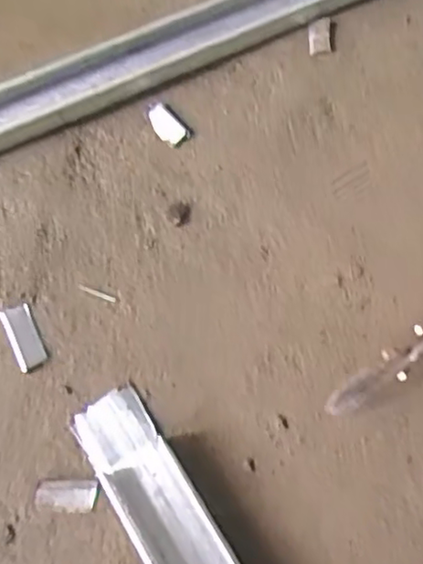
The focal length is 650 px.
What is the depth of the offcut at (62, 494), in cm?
43.6
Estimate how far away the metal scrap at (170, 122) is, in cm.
55.2
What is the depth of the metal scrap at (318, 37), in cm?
58.4
